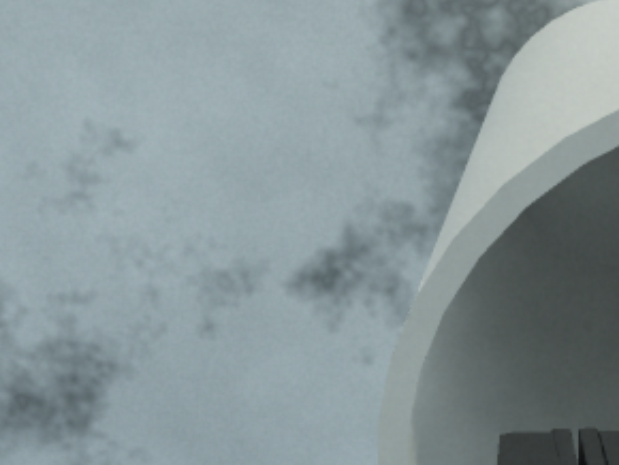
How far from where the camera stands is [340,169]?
219 mm

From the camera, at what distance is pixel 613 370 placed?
0.182 m

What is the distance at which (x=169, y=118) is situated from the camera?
220 mm

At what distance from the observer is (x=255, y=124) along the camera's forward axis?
0.714 ft

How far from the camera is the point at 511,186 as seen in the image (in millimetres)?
99
